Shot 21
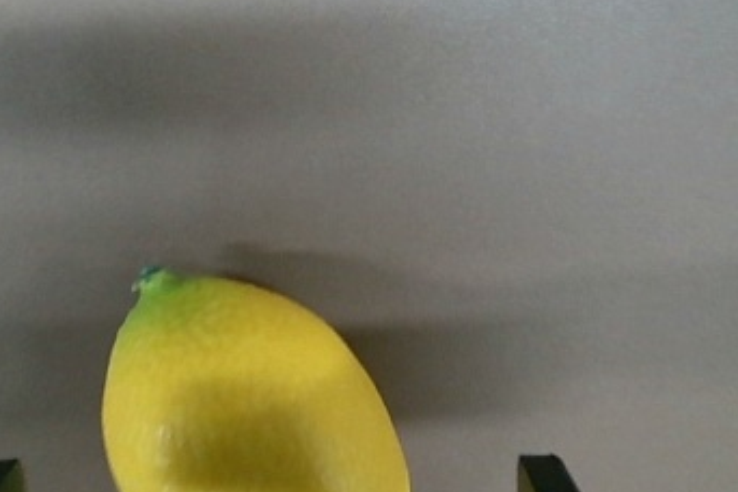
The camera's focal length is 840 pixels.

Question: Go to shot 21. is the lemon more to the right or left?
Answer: left

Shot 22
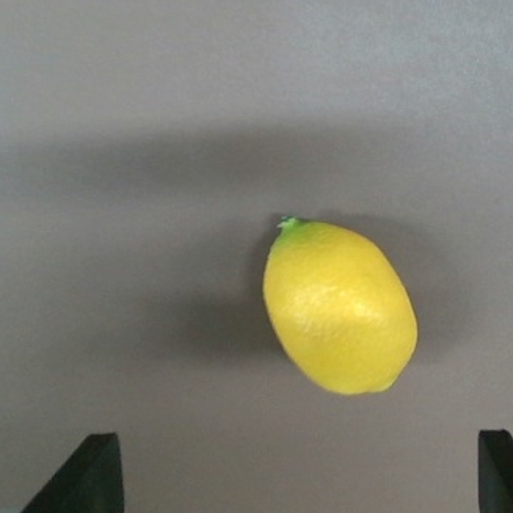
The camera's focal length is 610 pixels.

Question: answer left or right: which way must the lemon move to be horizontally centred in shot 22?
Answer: left

